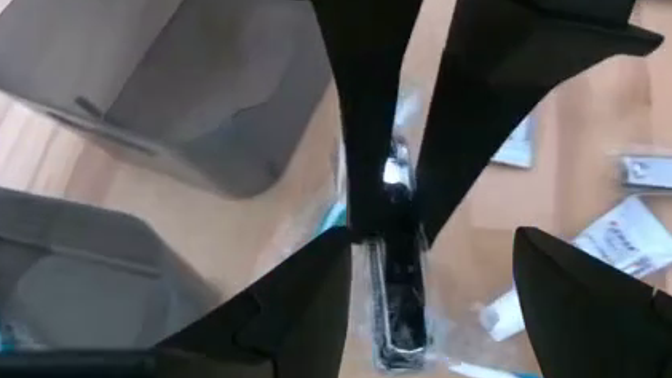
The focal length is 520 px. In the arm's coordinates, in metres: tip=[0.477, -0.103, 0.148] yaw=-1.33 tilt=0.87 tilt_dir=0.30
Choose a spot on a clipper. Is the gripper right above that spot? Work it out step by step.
Clipper: at (398, 255)
Spot straight below the gripper: (436, 278)
Error right in the picture: about -0.009 m
Error up in the picture: about 0.005 m
Picture right, in the arm's axes = (cos(yaw), sin(yaw)) = (cos(-1.33), sin(-1.33)) = (0.238, -0.971)
Picture up, in the arm's axes = (-sin(yaw), cos(yaw)) = (0.971, 0.238)
Move = error right * picture right + error up * picture up = -0.009 * (0.238, -0.971) + 0.005 * (0.971, 0.238) = (0.003, 0.010) m
Target = tip + move = (0.477, -0.103) + (0.003, 0.010) = (0.480, -0.093) m
Length of the move = sqrt(0.003^2 + 0.010^2) = 0.010 m
Lined up (within 0.02 m)? 0.010 < 0.02, so yes
